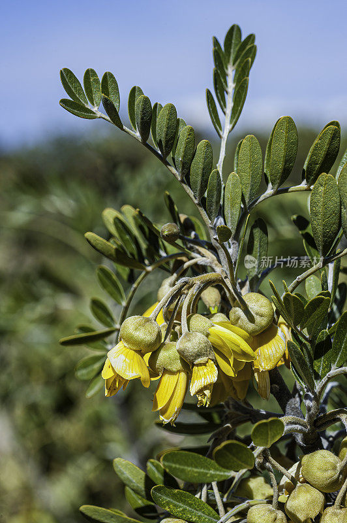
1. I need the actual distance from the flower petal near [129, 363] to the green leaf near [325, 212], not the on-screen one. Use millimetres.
Estimated: 76 mm.
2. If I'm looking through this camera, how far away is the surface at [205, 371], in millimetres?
Somewhere near 189 mm.
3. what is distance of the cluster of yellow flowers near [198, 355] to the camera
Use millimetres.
I'd say 187 mm.
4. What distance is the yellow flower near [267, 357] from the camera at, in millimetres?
Approximately 197 mm.
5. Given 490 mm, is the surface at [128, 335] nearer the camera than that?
Yes
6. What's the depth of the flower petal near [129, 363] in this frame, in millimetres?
It's roughly 193 mm from the lens.
